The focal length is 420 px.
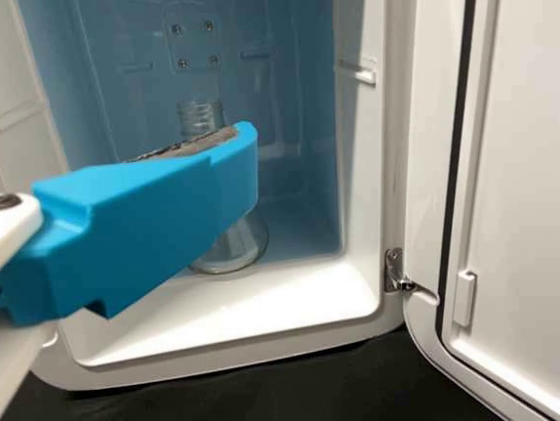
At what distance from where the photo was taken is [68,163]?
327 mm

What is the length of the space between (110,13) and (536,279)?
0.347m

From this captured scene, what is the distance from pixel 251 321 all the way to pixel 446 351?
0.124 metres

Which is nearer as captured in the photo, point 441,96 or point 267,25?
point 441,96

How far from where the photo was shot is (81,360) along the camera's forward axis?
0.283m

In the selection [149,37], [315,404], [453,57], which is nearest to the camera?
[453,57]

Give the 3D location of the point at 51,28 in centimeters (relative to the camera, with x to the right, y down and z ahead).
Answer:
(-16.5, -13.1, 30.2)

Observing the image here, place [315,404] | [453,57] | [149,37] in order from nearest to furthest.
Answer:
1. [453,57]
2. [315,404]
3. [149,37]

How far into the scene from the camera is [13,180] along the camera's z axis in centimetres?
25.8

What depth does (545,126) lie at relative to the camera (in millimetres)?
171

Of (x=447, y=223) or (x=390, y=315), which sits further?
(x=390, y=315)

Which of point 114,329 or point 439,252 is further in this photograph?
point 114,329

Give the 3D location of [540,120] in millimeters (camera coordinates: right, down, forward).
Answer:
(103, -36, 172)

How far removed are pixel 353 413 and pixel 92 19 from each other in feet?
1.155

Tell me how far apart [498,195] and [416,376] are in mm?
154

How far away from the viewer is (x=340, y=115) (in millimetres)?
290

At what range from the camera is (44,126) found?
0.968ft

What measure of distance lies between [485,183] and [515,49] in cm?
5.8

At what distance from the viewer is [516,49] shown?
6.85 inches

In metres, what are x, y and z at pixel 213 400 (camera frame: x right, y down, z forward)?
(-0.044, 0.124, 0.281)

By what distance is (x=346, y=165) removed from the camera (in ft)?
0.958

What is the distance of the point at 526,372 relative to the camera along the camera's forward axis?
0.204m

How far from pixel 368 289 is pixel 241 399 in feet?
0.366
